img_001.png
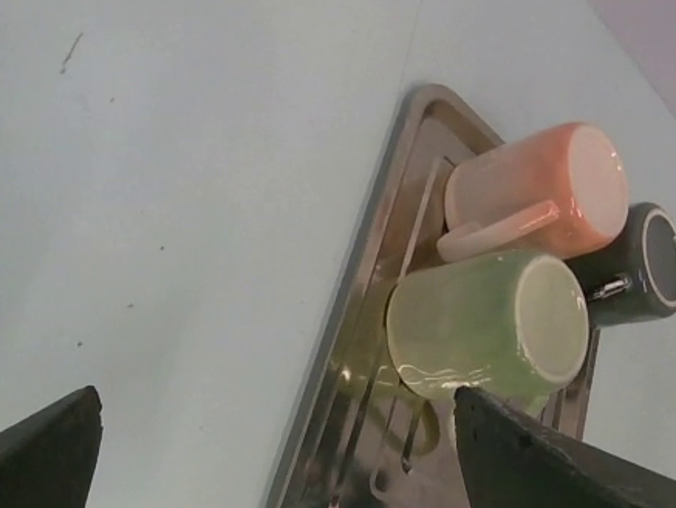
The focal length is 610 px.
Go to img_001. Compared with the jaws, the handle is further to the right in the image.
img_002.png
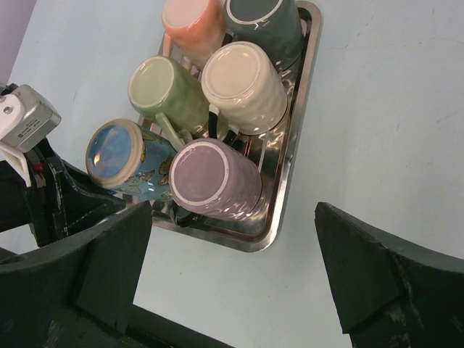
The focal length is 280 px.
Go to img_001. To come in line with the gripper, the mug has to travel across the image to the left.
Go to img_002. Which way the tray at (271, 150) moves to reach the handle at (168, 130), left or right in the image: left.
